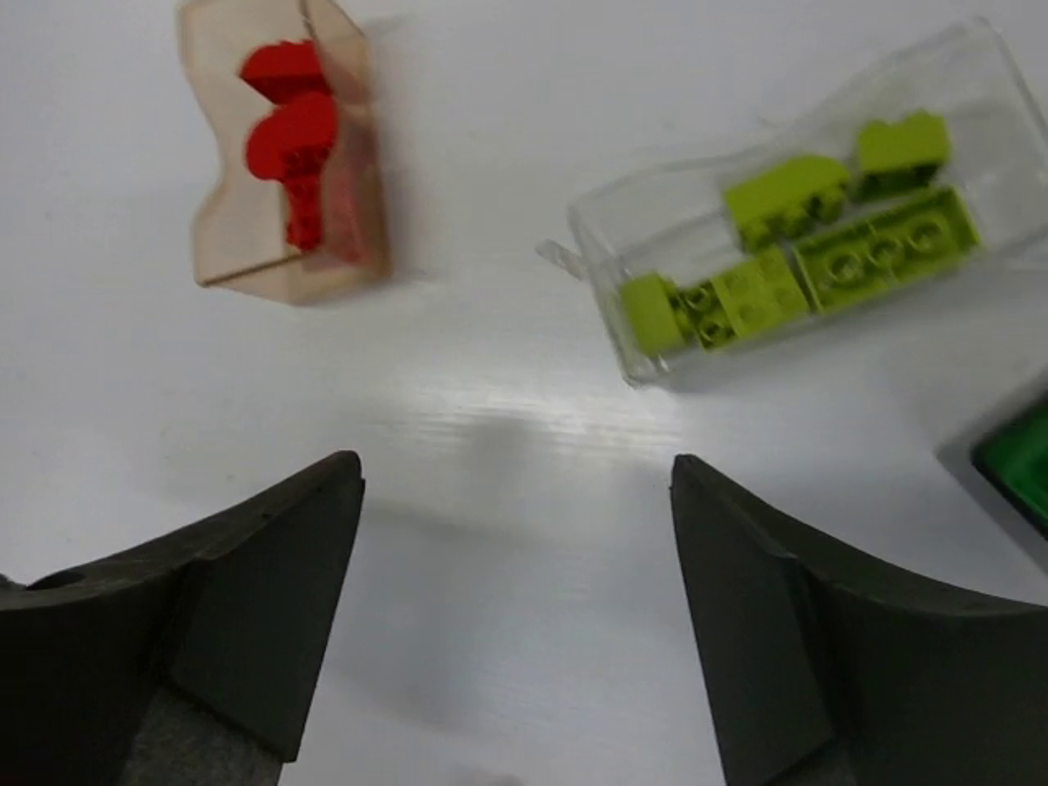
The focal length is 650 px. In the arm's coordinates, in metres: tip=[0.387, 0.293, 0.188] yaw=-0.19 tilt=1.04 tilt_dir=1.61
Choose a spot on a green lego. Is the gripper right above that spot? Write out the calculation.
Green lego: pixel (1024, 467)
Going straight down, the gripper lands at: (654, 472)
Offset right in the image ≈ 0.131 m
Offset up in the image ≈ 0.003 m
Image right, in the arm's axes = (cos(yaw), sin(yaw)) = (cos(-0.19), sin(-0.19)) = (0.982, -0.189)
Image up, in the arm's axes = (-sin(yaw), cos(yaw)) = (0.189, 0.982)
Move = offset right × image right + offset up × image up = 0.131 × (0.982, -0.189) + 0.003 × (0.189, 0.982) = (0.129, -0.022) m
Goal = tip + move = (0.387, 0.293) + (0.129, -0.022) = (0.516, 0.271) m
Distance to move = √(0.129² + (-0.022)²) = 0.131 m
Lined up (within 0.02 m)? 0.131 ≥ 0.02, so no
